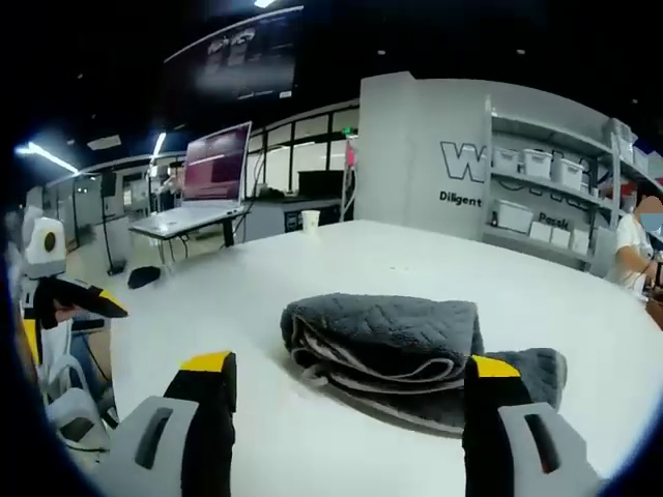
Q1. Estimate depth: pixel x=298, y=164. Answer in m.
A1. It's about 4.21 meters away.

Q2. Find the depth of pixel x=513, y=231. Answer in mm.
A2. About 1632 millimeters.

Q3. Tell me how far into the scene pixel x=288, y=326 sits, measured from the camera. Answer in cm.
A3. Depth: 22 centimeters.

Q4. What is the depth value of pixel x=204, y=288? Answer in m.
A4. Pixel x=204, y=288 sits about 0.38 meters away.

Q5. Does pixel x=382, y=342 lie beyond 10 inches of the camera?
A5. no

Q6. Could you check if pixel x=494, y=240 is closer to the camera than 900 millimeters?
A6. no

